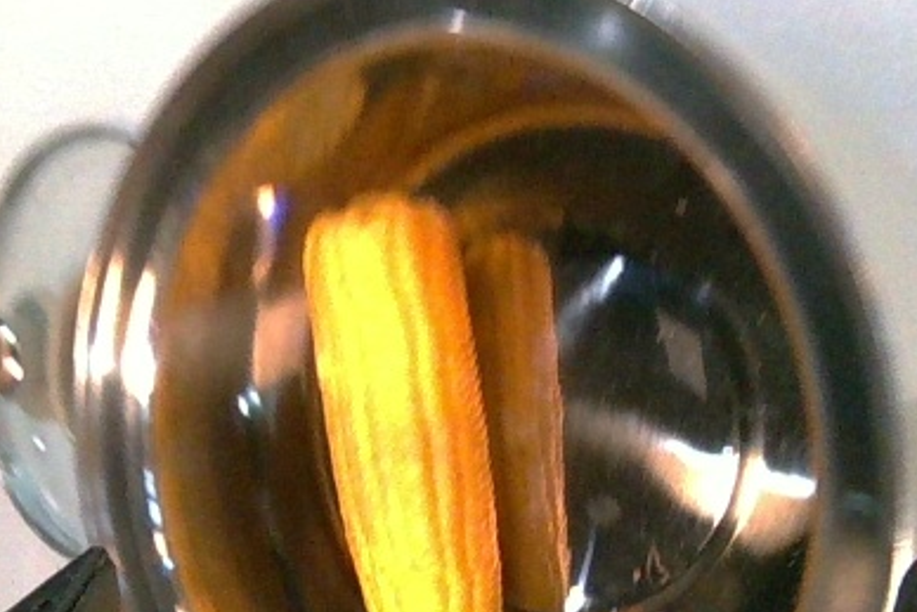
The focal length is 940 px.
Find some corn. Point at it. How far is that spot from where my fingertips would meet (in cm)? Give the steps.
Where the fingertips would meet: pixel (502, 588), depth: about 10.0 cm
Corn: pixel (393, 343), depth: about 24.1 cm
Ahead = object depth - fingertip depth = 24.1 - 10.0 = 14.1 cm
Right of the fingertips: about -1.7 cm
Down from the fingertips: about -3.1 cm
Distance = sqrt(ahead^2 + right^2 + down^2) = sqrt(14.1^2 + (-1.7)^2 + (-3.1)^2) = 14.5 cm
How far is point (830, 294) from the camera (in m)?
0.169
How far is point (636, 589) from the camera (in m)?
0.301
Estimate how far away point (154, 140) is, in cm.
27.6
